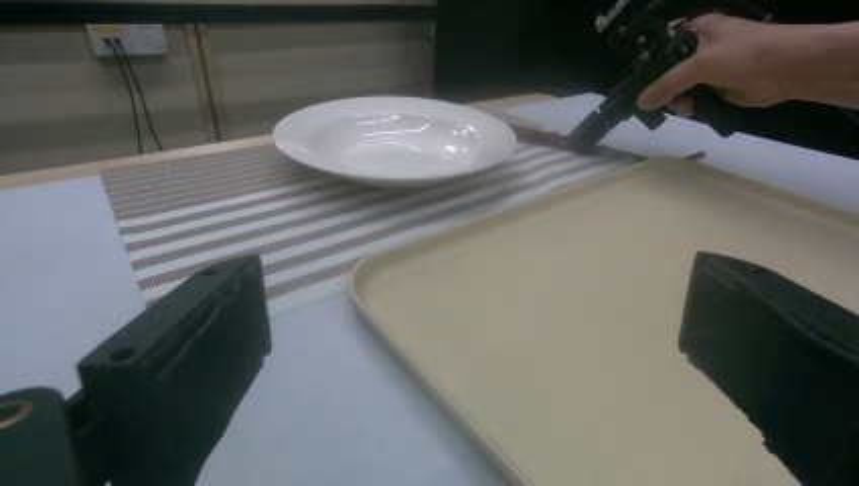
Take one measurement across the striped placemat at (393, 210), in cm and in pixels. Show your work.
True size ~ 34.6 cm
Edges: (128, 252), (570, 183)
Size in the image = sqrt((570 - 128)**2 + (252 - 183)**2) = 447 px
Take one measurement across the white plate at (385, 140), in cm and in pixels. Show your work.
True size ~ 20.3 cm
Edges: (276, 141), (515, 141)
Size in the image = 515 - 276 = 239 px
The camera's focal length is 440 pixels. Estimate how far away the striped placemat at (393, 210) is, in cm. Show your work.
Distance = focal length * true size / size in the image = 440 * 34.6 / 447 = 34.1 cm
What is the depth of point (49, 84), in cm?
109.6
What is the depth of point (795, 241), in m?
0.324
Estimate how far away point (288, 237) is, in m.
0.298
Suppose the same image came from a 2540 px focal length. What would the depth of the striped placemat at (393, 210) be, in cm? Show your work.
Distance = focal length * true size / size in the image = 2540 * 34.6 / 447 = 196.6 cm
